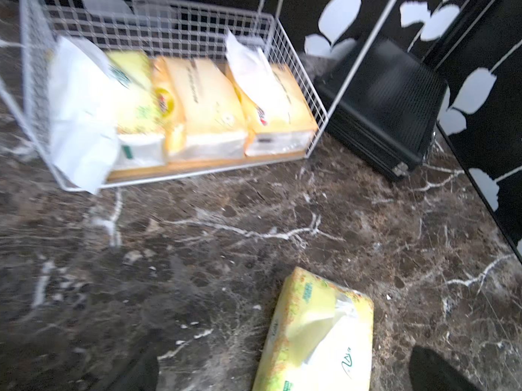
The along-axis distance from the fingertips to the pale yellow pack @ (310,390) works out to 0.063 m.
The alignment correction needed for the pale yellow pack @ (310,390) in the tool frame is 0.019 m to the right and 0.125 m down.
